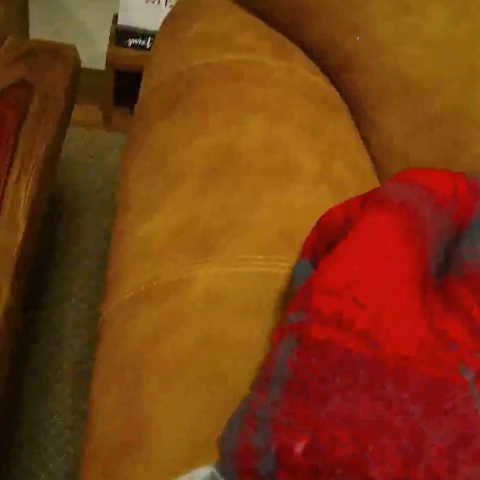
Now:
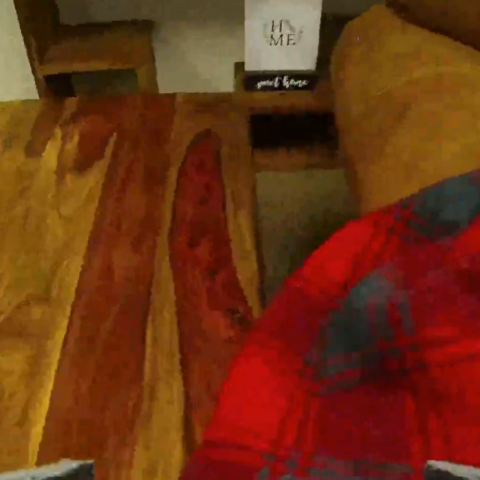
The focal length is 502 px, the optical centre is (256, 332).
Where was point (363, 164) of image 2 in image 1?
[133, 144]
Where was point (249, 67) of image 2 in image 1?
[121, 21]
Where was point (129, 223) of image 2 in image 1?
out of view
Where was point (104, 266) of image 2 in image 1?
out of view
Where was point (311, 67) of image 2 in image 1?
hidden
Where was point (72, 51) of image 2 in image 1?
out of view
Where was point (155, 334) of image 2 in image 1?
out of view
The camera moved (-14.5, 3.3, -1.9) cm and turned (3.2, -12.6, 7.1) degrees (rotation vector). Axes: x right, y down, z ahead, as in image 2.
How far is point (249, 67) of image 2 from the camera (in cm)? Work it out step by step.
In image 1: (121, 21)
Lens distortion: too large to triangulate
Depth ≈ 138.6 cm
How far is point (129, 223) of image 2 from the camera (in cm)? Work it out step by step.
In image 1: out of view, so can't triangulate
Depth ≈ 65.6 cm
